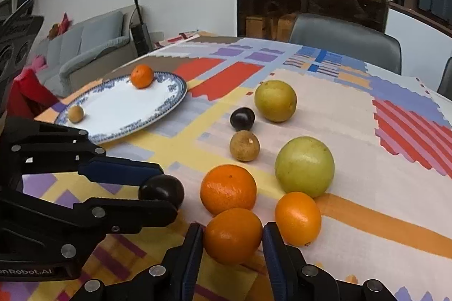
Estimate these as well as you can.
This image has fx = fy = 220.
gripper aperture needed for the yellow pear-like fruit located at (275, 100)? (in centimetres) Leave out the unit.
4.8
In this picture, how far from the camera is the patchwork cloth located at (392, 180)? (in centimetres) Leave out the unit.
18.6
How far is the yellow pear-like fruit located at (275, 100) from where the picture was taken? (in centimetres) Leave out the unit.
22.7
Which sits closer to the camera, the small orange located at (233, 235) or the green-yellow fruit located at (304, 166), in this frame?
small orange
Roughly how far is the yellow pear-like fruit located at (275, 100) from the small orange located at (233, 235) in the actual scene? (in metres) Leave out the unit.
0.165
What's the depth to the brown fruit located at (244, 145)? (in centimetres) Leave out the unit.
19.3
